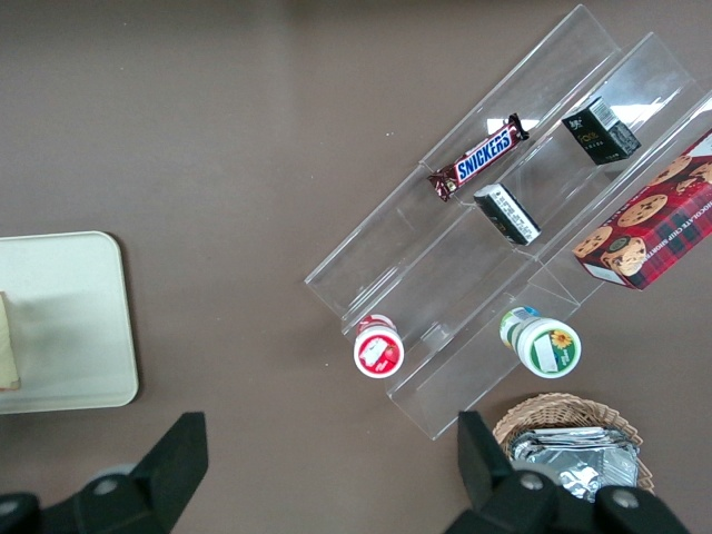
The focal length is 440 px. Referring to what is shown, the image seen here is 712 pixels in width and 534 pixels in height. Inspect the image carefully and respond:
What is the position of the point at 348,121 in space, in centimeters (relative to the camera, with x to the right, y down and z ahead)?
(-1.9, -19.4, 60.4)

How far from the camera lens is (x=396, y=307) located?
0.628m

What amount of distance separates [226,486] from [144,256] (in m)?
0.358

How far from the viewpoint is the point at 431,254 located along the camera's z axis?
0.617 metres

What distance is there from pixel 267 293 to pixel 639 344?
1.751ft

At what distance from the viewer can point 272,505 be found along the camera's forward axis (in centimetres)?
65.9

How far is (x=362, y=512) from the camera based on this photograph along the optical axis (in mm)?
660

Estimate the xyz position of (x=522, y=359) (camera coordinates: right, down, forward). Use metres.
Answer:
(0.143, 0.086, 0.397)

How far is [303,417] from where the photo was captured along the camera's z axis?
25.40 inches

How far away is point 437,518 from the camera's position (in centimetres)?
66.3

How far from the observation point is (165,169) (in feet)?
2.015

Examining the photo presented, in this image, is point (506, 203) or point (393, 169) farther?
point (393, 169)

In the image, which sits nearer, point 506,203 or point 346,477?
point 506,203

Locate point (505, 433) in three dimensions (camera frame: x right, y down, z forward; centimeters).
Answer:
(19.8, 23.6, 61.6)

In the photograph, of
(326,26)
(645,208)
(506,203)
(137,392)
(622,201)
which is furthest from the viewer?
(137,392)

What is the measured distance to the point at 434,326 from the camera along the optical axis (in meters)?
0.626

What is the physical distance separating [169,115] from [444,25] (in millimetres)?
390

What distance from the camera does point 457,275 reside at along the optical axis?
62.4 cm

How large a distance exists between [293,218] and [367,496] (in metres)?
0.424

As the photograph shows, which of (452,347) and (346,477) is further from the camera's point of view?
(346,477)

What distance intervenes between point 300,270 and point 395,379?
0.203 meters

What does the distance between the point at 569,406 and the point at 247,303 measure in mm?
475

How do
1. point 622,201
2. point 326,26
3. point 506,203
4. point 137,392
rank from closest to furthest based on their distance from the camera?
point 506,203 < point 622,201 < point 326,26 < point 137,392
